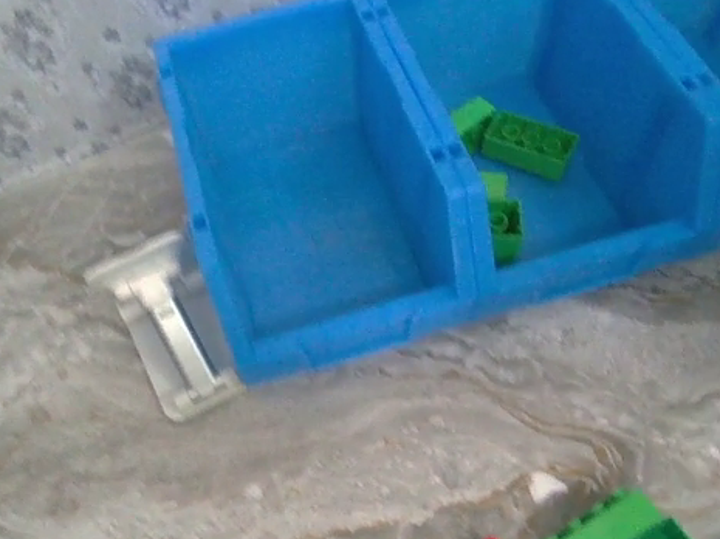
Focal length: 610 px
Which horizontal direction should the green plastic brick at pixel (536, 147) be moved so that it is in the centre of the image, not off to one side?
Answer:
Left
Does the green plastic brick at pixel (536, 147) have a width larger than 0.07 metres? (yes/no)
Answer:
No
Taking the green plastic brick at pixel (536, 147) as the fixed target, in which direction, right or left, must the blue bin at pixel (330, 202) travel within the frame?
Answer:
Right
